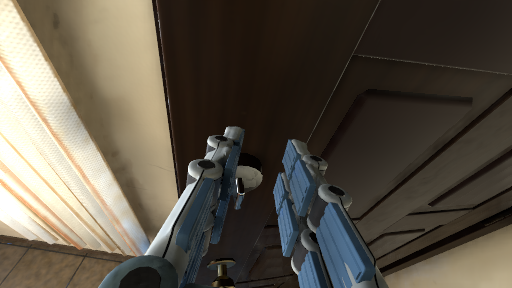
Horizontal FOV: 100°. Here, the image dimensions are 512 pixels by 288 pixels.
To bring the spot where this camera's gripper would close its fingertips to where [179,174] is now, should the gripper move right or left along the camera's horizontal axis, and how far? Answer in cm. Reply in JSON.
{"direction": "left", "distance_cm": 8.8}

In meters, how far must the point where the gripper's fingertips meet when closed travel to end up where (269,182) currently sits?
0.142

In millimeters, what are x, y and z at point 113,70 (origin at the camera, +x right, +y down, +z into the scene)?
(-260, -134, 397)

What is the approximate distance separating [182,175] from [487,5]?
0.297 metres

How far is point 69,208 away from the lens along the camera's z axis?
1.947 ft

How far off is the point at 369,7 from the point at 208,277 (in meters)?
0.679

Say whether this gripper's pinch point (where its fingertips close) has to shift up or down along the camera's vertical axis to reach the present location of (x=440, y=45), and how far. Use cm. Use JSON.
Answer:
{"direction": "up", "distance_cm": 10.1}

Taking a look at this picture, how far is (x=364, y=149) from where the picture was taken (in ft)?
0.860

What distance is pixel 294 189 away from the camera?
0.398 ft

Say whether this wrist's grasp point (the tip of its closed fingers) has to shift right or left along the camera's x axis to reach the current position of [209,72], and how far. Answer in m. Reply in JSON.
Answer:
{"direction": "left", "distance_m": 0.037}

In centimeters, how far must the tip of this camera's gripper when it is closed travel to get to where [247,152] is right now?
8.8

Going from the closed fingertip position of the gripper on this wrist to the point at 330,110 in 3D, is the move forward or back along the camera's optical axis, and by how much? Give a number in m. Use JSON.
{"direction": "forward", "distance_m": 0.069}

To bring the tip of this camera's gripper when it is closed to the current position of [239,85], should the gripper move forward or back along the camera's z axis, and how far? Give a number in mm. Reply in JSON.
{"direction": "forward", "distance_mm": 24}

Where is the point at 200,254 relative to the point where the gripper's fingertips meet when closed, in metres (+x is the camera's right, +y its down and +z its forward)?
(-0.027, 0.027, -0.051)

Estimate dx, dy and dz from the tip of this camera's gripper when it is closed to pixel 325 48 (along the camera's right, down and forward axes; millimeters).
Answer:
(49, -92, 13)

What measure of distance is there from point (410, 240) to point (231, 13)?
2.808ft

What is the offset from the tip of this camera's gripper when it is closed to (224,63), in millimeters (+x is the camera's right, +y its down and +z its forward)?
(-25, -79, 9)

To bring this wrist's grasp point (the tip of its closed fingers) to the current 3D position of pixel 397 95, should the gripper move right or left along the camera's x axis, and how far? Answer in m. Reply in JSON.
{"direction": "right", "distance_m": 0.135}

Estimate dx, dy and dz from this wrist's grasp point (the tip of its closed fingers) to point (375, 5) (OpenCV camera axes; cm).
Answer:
(7.6, -11.3, -0.3)

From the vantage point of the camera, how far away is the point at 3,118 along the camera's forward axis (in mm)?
377
